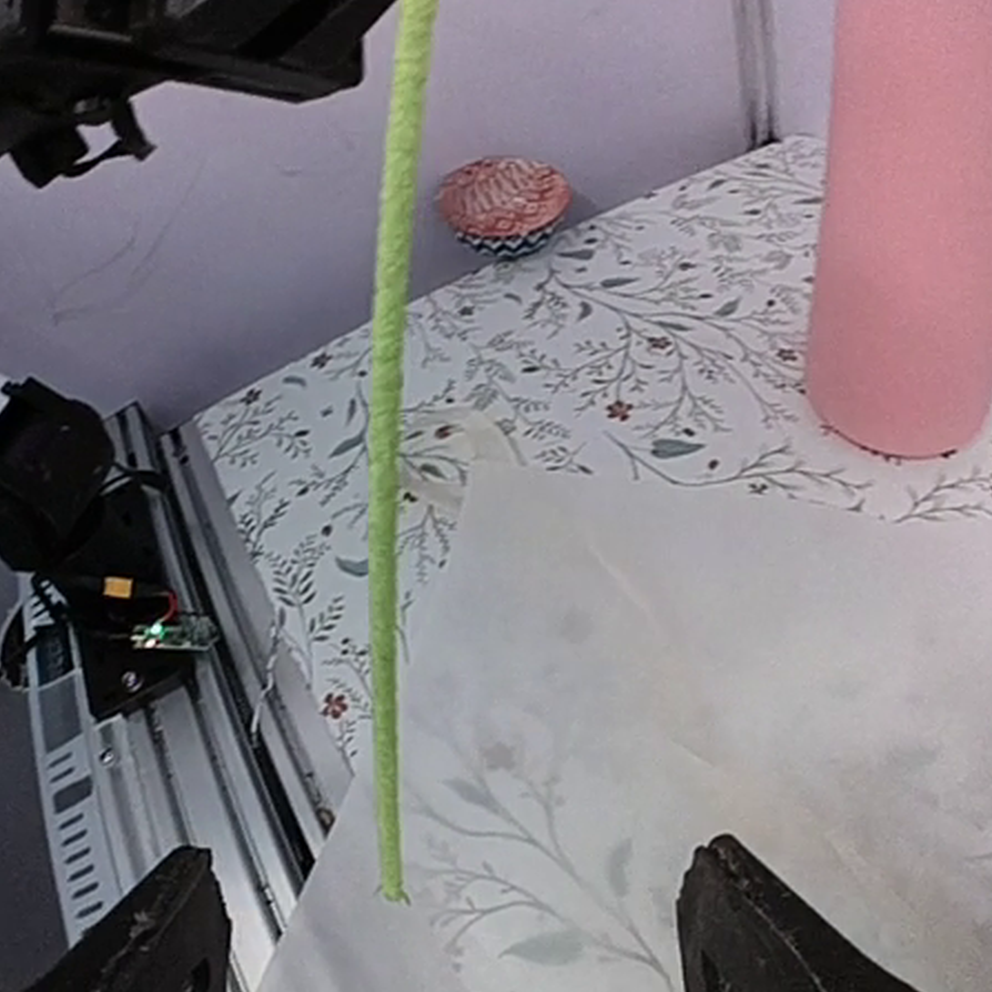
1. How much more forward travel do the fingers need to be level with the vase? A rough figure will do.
24 cm
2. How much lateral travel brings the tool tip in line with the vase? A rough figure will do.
22 cm right
